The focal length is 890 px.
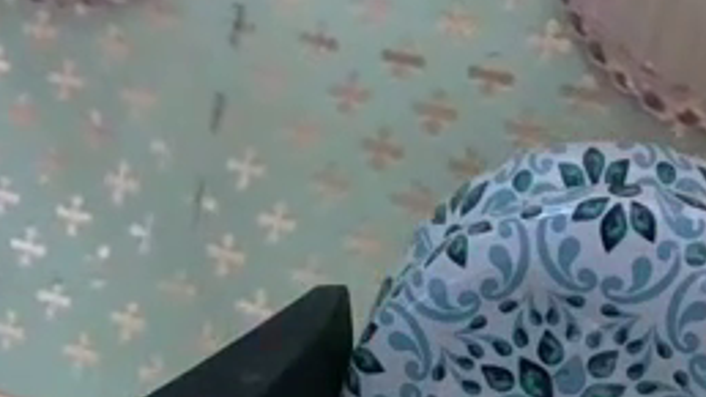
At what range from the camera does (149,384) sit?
17.1 centimetres

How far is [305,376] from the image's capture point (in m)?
0.088

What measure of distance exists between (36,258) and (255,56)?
5.7 centimetres

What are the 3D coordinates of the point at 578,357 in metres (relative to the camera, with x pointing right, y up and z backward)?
(0.022, -0.016, -0.085)

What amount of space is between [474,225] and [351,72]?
7.5cm

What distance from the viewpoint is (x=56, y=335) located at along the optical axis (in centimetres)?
17.9

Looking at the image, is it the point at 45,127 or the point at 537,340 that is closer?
the point at 537,340

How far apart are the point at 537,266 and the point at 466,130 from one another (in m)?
0.068

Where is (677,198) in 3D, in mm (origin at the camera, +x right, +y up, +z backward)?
(31, 0, -83)

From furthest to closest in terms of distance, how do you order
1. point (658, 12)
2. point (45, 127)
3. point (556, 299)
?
point (45, 127)
point (658, 12)
point (556, 299)

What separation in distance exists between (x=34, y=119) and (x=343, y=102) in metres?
0.062

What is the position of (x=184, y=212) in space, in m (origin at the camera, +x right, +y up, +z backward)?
(-0.029, -0.002, -0.169)

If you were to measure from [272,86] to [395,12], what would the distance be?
0.026 meters

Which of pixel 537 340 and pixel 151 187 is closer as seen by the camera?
pixel 537 340

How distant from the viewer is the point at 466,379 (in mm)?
89

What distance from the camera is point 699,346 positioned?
0.267 ft

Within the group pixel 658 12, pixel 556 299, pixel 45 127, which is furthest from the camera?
pixel 45 127

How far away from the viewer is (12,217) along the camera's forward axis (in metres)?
0.183

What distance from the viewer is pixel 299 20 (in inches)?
6.35

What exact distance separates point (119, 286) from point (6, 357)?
0.027 meters

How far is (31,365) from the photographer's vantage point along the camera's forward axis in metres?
0.181

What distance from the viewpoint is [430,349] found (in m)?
0.089

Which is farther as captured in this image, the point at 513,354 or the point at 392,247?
the point at 392,247
